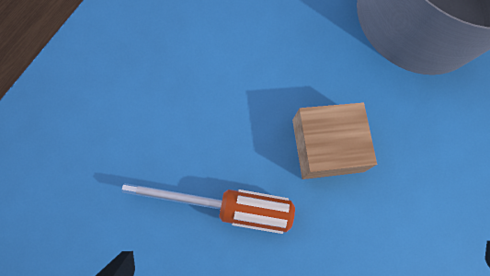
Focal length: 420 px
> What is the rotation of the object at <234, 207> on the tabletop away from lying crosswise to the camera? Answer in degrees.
10 degrees
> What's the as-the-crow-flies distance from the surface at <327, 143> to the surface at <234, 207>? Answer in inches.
3.2 inches
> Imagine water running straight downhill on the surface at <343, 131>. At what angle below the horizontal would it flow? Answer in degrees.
0 degrees
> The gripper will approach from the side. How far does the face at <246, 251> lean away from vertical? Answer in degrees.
90 degrees
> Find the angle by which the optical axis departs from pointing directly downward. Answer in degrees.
17 degrees
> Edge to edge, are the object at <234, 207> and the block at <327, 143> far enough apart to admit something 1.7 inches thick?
no
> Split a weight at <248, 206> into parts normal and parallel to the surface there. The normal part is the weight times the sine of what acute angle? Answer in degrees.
82 degrees
